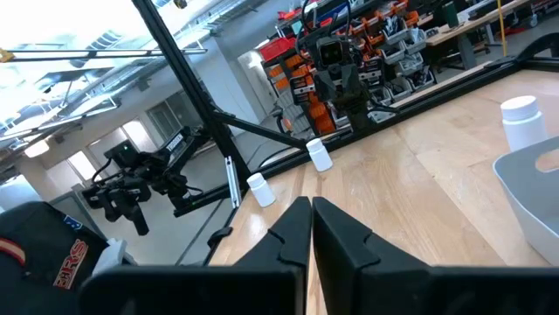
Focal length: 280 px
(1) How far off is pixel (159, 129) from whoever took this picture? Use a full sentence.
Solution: The distance between the lens and pixel (159, 129) is 510.6 centimetres.
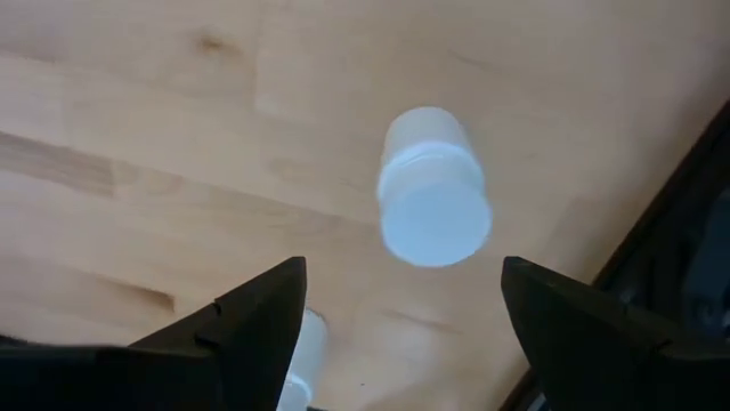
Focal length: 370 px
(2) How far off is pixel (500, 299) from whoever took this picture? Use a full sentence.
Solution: The distance between the lens and pixel (500, 299) is 22.5 centimetres.
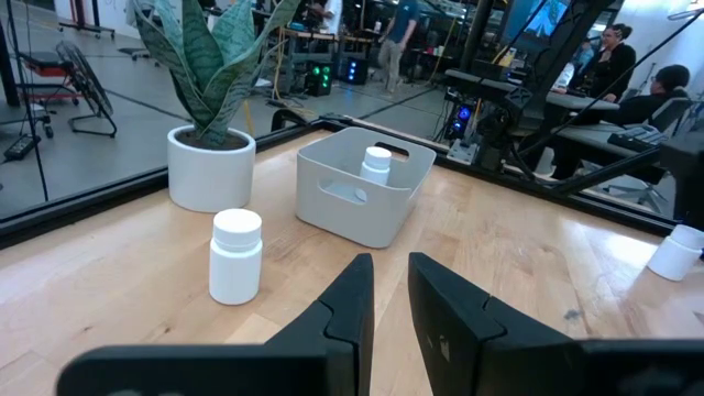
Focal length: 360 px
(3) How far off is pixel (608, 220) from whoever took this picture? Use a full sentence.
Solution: The distance between the lens and pixel (608, 220) is 64.1 centimetres.
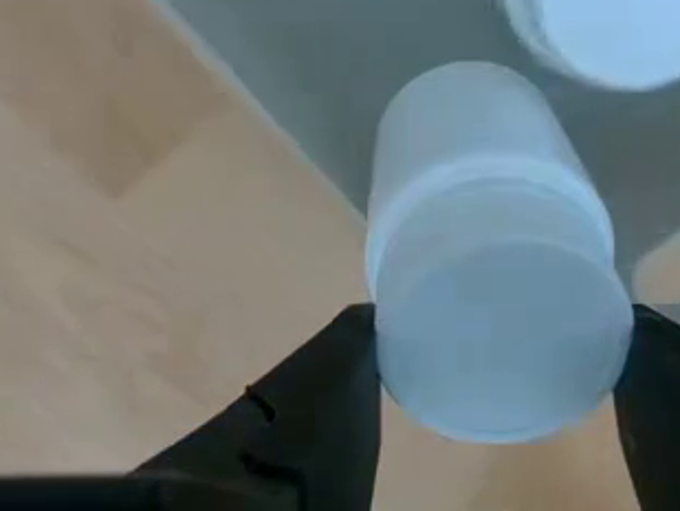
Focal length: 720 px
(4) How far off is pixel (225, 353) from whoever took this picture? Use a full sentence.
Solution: The distance between the lens and pixel (225, 353) is 24.6 centimetres.
